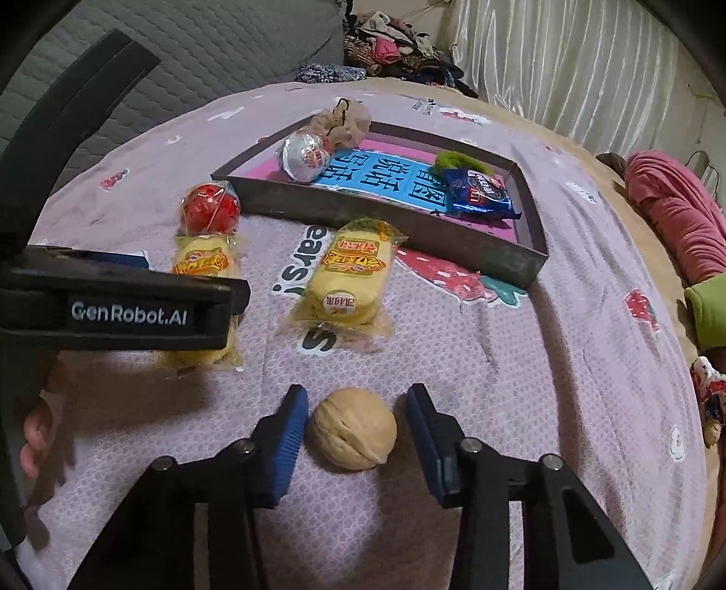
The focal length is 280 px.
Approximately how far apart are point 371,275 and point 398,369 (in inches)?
1.95

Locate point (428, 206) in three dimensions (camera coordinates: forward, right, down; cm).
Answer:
(25.7, 6.2, -8.5)

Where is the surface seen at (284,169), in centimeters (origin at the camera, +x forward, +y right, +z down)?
(23.7, -7.2, -11.7)

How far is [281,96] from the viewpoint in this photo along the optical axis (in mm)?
559

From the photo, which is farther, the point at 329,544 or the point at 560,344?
the point at 560,344

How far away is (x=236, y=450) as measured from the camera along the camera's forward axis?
0.070m

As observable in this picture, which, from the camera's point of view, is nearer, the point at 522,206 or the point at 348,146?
the point at 522,206

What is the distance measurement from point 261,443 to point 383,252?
125 mm

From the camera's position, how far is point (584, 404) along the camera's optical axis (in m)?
0.118

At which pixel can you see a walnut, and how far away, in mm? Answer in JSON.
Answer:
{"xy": [355, 430], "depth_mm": 94}

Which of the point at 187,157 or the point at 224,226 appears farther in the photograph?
the point at 187,157

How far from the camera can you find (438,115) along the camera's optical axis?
526 mm

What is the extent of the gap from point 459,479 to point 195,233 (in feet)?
0.691

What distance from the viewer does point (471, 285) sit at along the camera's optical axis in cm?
19.5

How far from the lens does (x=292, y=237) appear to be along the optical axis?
215 millimetres

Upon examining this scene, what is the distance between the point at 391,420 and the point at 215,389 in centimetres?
8.4

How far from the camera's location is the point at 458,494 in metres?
0.059

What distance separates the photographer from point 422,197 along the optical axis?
26.8cm
